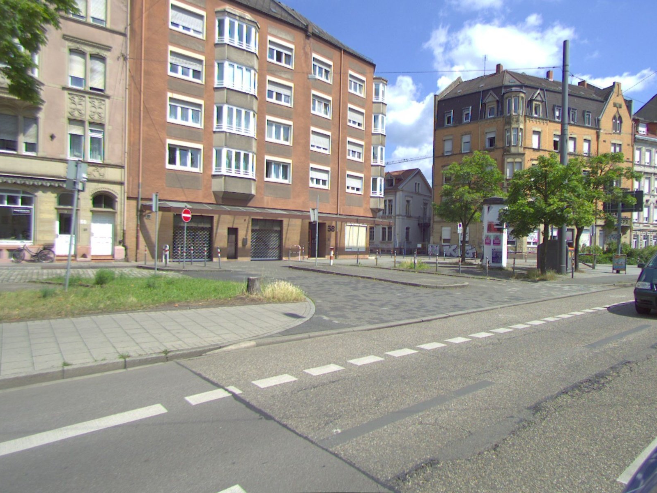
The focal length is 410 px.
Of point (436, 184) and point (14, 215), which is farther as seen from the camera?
point (436, 184)

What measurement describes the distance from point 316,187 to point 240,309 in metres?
23.0

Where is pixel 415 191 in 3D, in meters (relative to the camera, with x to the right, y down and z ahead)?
(11.92, -7.27, 55.23)

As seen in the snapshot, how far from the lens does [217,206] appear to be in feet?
86.3

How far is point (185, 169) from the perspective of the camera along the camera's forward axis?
25.2 metres

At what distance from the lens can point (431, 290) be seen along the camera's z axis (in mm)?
13805

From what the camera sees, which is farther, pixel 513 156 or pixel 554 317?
pixel 513 156

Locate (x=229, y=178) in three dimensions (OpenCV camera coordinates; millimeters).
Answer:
(-6299, -4200, 26290)

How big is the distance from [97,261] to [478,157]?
940 inches

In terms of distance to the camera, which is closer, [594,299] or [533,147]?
[594,299]

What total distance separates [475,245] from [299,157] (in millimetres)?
25212

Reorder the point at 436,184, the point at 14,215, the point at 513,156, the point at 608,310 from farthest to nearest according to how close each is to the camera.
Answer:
1. the point at 436,184
2. the point at 513,156
3. the point at 14,215
4. the point at 608,310

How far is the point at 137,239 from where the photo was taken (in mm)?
23696

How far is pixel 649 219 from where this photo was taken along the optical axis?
1940 inches

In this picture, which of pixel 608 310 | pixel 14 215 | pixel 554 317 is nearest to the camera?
pixel 554 317

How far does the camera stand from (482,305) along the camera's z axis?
10682mm

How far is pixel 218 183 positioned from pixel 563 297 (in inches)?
802

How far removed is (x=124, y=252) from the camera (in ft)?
76.4

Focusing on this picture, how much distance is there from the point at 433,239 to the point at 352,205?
62.7 ft

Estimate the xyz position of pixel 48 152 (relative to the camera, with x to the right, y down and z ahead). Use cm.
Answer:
(-1424, -462, 2137)

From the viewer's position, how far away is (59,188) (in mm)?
21651

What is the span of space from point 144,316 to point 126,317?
306 mm

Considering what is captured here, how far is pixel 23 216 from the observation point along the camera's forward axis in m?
25.3
